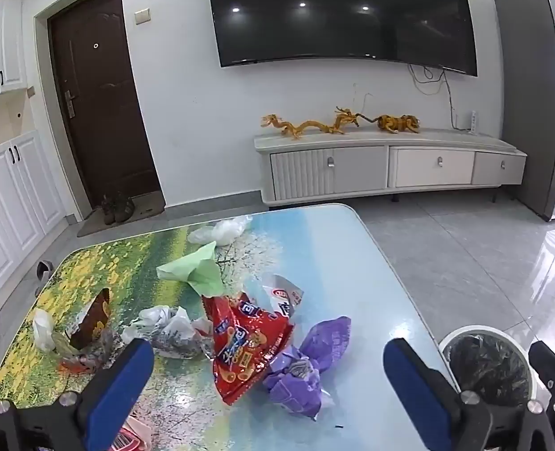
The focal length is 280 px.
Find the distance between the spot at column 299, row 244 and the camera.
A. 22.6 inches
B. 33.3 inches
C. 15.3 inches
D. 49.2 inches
C
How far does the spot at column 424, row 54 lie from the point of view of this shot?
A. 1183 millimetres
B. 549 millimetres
A
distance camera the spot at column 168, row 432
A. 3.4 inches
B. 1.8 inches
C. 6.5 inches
C
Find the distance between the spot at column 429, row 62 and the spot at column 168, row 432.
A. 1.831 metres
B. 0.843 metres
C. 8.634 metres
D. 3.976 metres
A
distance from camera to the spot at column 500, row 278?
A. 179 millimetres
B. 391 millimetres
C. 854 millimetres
C
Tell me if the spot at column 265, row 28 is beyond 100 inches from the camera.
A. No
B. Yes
A
